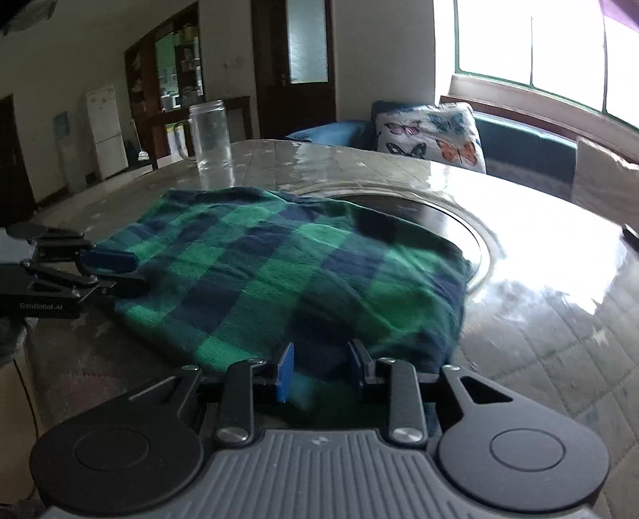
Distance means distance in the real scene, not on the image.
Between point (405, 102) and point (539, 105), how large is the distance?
116.4 cm

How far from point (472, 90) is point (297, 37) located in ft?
5.485

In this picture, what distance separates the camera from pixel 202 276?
0.225 m

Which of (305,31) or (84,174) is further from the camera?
(84,174)

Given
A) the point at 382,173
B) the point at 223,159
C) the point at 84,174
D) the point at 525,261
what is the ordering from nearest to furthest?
1. the point at 525,261
2. the point at 382,173
3. the point at 223,159
4. the point at 84,174

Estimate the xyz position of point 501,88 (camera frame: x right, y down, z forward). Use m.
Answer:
(1.464, -1.522, 1.699)

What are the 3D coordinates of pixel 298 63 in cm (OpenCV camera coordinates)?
(-19.8, -205.8, 233.3)

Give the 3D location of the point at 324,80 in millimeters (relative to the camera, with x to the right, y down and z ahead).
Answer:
(54, -1818, 2324)

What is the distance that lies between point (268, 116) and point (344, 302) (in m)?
2.913

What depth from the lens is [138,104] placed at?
3.658 m

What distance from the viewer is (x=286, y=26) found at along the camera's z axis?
2.071 meters

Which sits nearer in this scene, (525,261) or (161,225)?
(525,261)

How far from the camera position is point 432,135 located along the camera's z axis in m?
1.432

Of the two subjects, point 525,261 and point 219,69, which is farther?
point 219,69

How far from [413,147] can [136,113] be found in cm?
468.7

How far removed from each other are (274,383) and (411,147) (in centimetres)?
163.0

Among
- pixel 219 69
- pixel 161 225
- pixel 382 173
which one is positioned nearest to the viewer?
pixel 161 225

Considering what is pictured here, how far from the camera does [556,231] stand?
13.05 inches

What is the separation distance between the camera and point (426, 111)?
4.878 ft

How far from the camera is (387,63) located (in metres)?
1.660

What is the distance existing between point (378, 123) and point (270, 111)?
1433 millimetres

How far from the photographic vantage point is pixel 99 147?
10.720 ft

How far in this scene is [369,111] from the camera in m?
1.948
